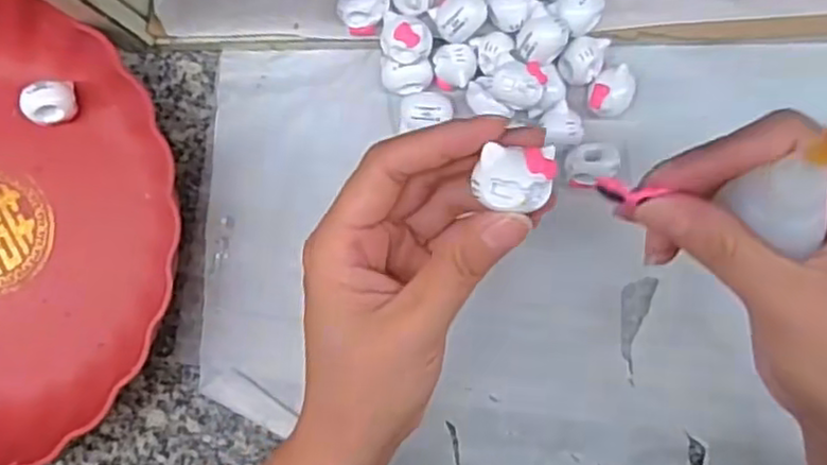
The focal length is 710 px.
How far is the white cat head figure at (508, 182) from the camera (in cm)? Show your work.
Endpoints: (471, 175), (556, 175)
Physical size ≈ 2.7 cm
Apparent size = 556 − 471 = 85 px
Distance from the camera = focal length × physical size / apparent size = 710 × 2.7 / 85 = 22.6 cm
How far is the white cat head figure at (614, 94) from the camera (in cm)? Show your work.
Endpoints: (611, 67), (611, 118)
Physical size ≈ 2.4 cm
Apparent size = 118 − 67 = 51 px
Distance from the camera = focal length × physical size / apparent size = 710 × 2.4 / 51 = 33.4 cm
